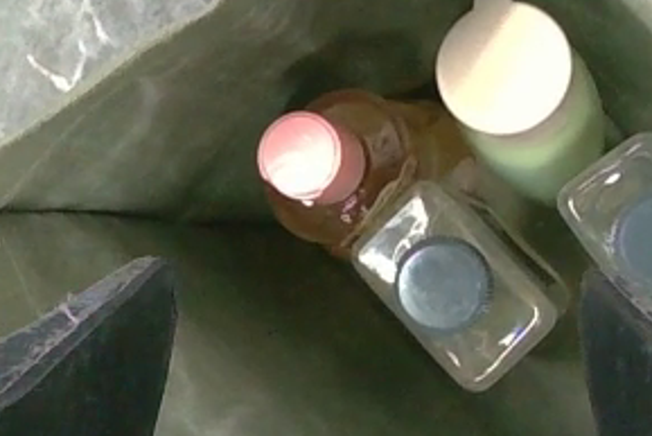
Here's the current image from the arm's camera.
Width-wise, the pink cap at (x=307, y=159) comes in at 3.8 centimetres.
The beige cap at (x=504, y=62) is roughly 4.5 centimetres across.
The estimated distance from the beige cap at (x=504, y=62) to the pink cap at (x=307, y=159) is 7.7 centimetres.
